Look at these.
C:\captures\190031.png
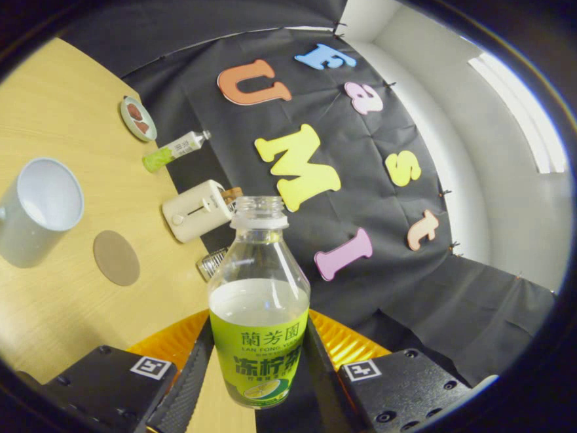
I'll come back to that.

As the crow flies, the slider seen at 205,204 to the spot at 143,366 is 43 centimetres.
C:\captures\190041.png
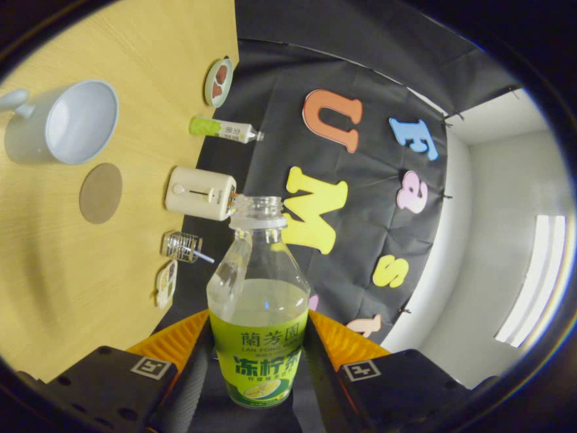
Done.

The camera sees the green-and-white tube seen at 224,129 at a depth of 46 centimetres.
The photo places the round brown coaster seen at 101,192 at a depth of 23 centimetres.
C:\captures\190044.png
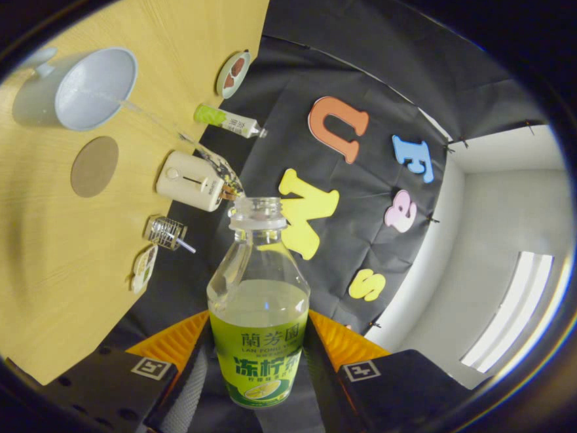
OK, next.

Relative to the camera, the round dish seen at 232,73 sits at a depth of 47 centimetres.
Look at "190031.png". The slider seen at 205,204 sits 45 centimetres from the camera.
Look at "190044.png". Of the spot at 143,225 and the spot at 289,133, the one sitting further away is the spot at 289,133.
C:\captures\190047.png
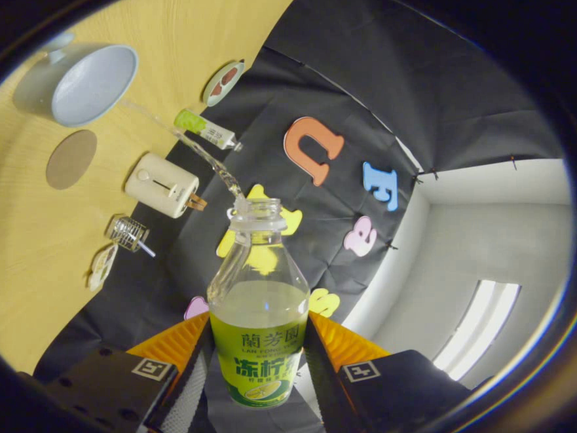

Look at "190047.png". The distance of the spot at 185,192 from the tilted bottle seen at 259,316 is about 41 centimetres.
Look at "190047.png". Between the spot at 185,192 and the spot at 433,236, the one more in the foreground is the spot at 185,192.
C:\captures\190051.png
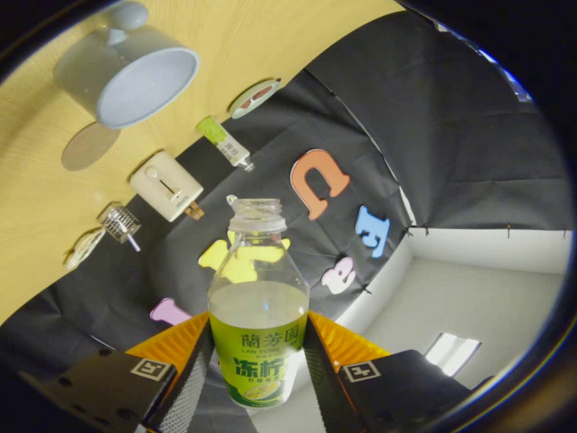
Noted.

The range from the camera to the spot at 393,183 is 118 centimetres.
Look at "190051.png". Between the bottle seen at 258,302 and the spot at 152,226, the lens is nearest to the bottle seen at 258,302.
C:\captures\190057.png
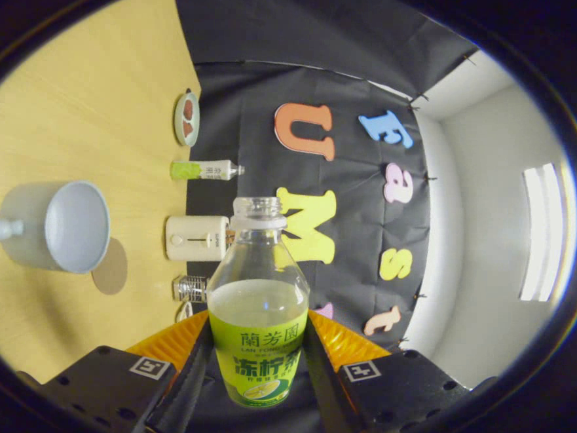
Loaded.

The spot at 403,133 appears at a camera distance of 99 centimetres.
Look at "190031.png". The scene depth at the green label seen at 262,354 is 9 centimetres.
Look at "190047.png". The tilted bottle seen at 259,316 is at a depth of 9 centimetres.
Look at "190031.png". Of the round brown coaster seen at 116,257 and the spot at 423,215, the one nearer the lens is the round brown coaster seen at 116,257.
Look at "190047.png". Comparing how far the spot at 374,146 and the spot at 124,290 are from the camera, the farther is the spot at 374,146.
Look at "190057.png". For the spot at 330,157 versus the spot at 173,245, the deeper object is the spot at 330,157.
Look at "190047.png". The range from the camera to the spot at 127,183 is 38 centimetres.
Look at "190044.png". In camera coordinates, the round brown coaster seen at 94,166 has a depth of 20 centimetres.
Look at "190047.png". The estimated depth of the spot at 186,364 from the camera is 6 centimetres.
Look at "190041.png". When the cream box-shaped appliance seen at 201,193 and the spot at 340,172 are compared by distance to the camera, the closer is the cream box-shaped appliance seen at 201,193.
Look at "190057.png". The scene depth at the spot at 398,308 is 102 centimetres.
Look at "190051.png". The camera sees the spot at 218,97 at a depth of 42 centimetres.
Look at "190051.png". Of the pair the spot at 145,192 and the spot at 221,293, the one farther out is the spot at 145,192.
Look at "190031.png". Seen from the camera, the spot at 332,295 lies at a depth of 87 centimetres.
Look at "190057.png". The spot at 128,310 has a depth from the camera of 28 centimetres.
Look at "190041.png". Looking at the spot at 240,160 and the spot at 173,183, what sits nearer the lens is the spot at 173,183.
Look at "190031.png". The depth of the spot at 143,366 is 4 centimetres.
